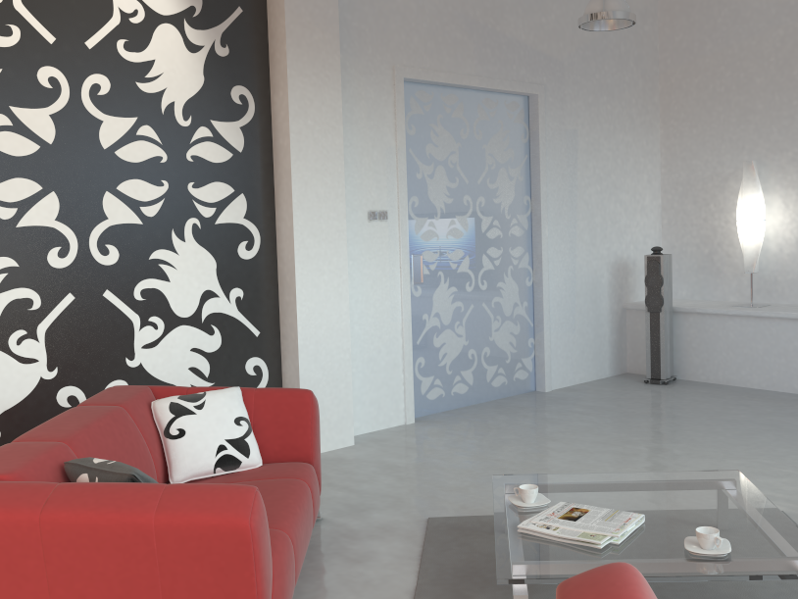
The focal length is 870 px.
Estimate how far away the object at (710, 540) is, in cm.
294.6
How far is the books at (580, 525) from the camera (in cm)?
319.7
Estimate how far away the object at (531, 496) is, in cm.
348.6
